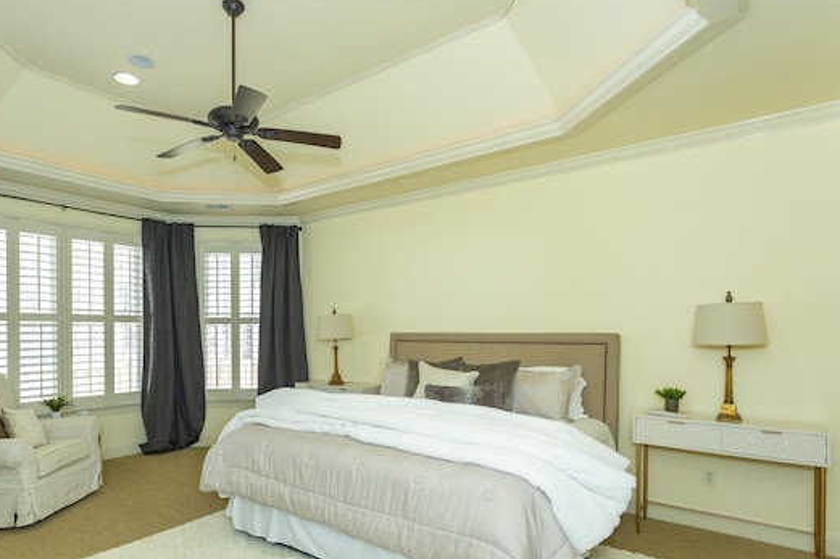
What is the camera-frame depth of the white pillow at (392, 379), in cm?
455.1
